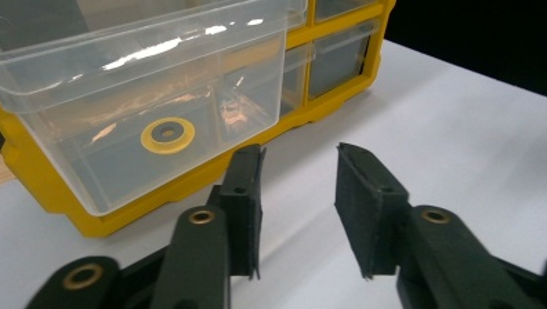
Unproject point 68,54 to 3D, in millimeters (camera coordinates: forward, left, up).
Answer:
(85, 60, 29)

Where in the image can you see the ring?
(167, 134)

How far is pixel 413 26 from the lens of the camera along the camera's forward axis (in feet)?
2.228

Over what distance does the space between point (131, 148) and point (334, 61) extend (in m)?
0.294

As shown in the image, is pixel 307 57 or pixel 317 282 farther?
pixel 307 57

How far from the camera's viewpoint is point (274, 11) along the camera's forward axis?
130mm

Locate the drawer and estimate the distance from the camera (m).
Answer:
(133, 90), 0.116 m

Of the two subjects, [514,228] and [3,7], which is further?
[514,228]

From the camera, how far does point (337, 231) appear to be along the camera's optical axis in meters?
0.266

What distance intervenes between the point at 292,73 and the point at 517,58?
0.494m

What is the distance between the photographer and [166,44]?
0.104m

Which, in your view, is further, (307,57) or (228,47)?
(307,57)

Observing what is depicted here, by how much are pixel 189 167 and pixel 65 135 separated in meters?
0.060

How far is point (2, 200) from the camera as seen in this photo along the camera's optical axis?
0.939 feet

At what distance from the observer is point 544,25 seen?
508 mm

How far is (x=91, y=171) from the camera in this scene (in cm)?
12.2

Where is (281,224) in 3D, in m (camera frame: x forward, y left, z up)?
(0.271, -0.007, -0.063)

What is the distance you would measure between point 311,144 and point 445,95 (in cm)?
22.2

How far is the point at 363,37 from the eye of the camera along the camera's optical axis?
0.379 meters
